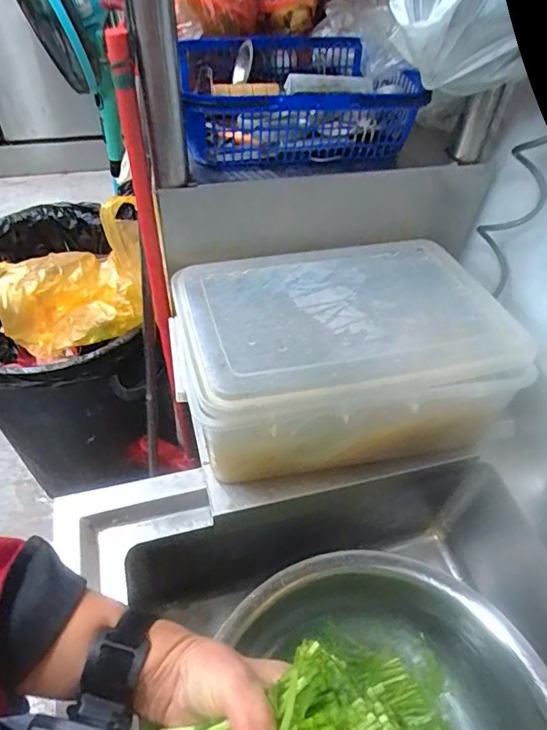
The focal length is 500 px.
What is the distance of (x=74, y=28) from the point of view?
67.05 inches

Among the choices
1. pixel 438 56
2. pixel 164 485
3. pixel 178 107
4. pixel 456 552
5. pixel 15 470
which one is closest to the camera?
pixel 438 56

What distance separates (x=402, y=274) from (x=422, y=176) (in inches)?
6.23

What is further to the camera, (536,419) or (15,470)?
(15,470)

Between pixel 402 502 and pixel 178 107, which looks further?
pixel 402 502

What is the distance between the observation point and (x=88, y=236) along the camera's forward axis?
1186 mm

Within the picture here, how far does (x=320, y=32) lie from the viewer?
816 millimetres

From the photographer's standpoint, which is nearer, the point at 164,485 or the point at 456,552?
the point at 164,485

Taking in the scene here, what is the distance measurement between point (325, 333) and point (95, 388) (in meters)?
0.509

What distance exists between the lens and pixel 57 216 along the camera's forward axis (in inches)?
44.78

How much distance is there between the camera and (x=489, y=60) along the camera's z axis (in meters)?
0.539

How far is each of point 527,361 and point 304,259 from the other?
34.0 cm

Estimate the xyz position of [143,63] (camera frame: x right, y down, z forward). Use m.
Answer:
(-0.145, -0.338, 0.559)

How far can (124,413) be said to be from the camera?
99.5cm

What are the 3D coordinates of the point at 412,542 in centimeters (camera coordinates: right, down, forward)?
(24.5, 31.4, 88.2)

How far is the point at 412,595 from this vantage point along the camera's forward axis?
71.6cm

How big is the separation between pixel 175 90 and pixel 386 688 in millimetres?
810

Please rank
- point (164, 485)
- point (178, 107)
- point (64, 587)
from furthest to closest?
point (164, 485)
point (178, 107)
point (64, 587)

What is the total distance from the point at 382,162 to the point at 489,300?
251 millimetres

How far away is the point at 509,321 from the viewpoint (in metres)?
0.670

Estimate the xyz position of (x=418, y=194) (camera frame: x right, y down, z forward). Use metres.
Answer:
(0.228, -0.268, 0.786)

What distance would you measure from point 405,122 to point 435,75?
0.156 metres

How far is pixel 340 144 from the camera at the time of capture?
69.2 centimetres
